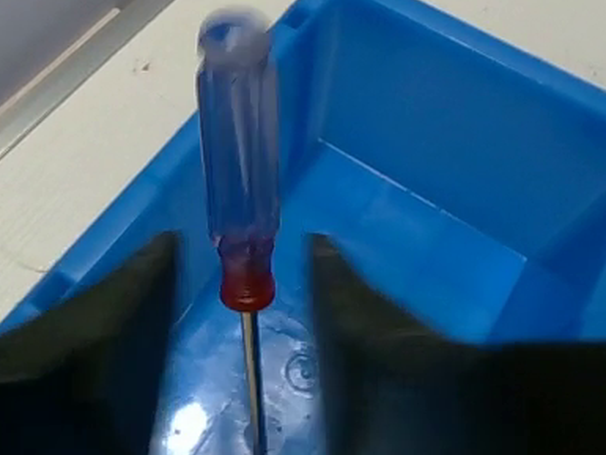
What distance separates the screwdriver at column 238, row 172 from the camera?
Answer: 120mm from the camera.
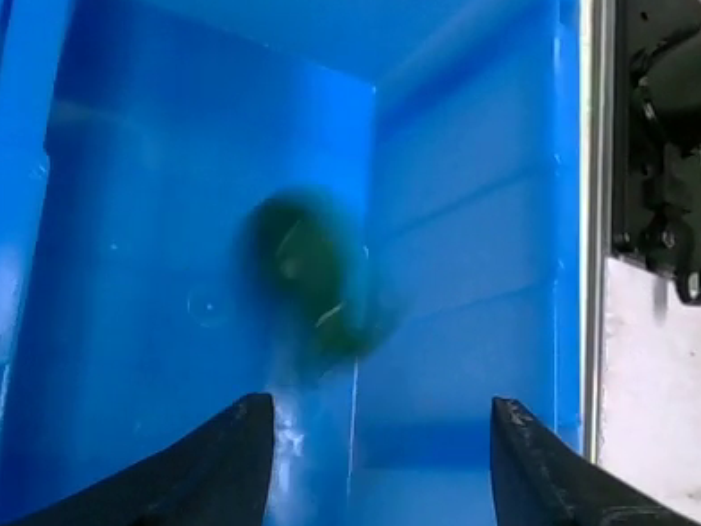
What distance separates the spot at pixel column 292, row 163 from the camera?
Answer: 291mm from the camera.
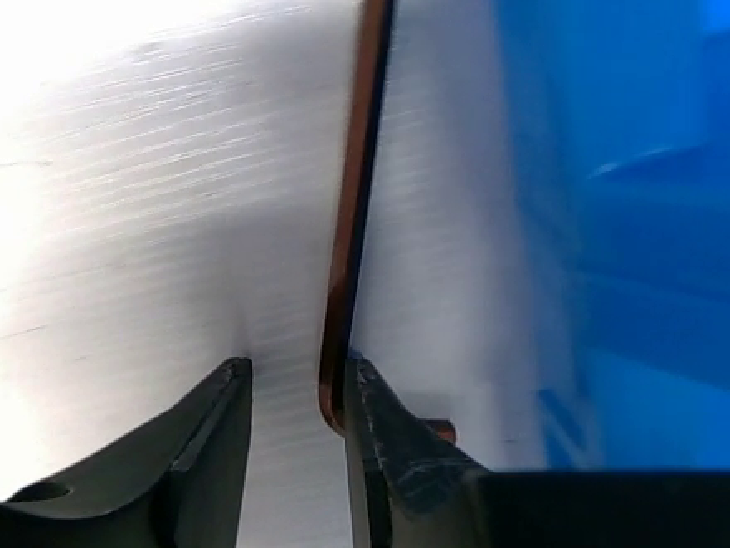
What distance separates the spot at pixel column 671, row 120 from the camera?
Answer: 79mm from the camera.
